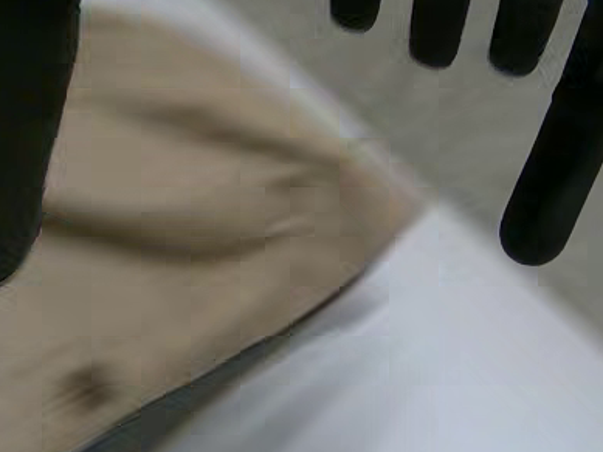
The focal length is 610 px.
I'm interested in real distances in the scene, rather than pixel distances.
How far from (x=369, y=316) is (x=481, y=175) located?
29.8 centimetres

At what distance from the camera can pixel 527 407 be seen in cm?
45.5

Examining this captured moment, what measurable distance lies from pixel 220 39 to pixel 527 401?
0.486 meters

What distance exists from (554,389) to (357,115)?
37.2cm

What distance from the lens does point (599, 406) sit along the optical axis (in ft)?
1.728

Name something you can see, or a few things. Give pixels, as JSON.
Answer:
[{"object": "tan shorts", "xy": [78, 293]}]

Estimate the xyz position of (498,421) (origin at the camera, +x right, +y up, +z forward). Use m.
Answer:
(0.140, -0.140, 0.421)

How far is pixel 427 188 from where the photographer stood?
69.9cm

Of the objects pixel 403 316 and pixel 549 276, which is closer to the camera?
pixel 403 316

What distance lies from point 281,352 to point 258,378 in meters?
0.029

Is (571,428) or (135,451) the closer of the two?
(135,451)

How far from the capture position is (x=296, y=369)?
35.3cm

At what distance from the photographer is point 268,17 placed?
72.5cm

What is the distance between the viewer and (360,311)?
1.412ft

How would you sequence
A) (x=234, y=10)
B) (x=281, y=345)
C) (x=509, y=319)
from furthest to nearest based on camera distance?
(x=234, y=10), (x=509, y=319), (x=281, y=345)

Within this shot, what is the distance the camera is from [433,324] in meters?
0.471

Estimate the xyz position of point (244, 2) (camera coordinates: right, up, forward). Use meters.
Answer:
(-0.066, 0.262, 0.734)

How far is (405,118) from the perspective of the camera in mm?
683
